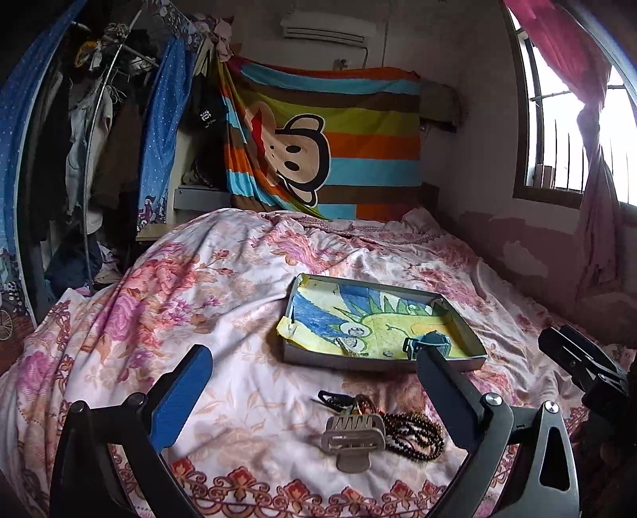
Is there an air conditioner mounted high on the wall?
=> Yes, a white air conditioner is mounted high on the back wall.
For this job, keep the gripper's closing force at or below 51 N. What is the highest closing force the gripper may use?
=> The gripper may use a closing force of up to 51 N.
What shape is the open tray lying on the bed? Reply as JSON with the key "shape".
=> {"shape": "rectangular"}
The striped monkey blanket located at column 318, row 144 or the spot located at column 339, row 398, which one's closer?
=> The spot located at column 339, row 398
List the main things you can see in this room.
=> Bed with floral cover, tray, hair claw clip, beads, hanging clothes, striped blanket, curtains, window, air conditioner, gripper jaws
